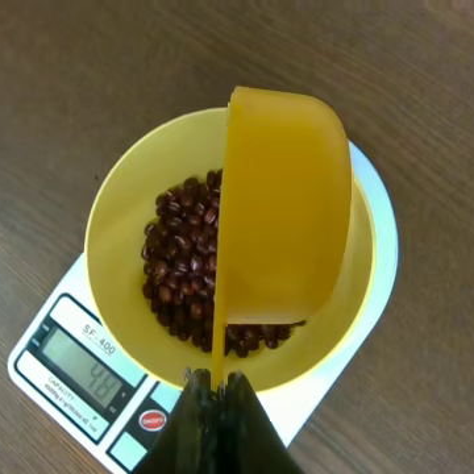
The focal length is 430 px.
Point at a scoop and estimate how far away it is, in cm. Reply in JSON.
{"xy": [287, 175], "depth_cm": 10.1}
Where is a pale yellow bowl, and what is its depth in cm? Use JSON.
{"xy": [179, 152], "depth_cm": 20.3}
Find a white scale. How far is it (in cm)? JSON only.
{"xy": [109, 402], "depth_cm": 23.3}
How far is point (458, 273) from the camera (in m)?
0.244
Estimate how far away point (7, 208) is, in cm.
28.2
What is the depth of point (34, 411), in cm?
25.6
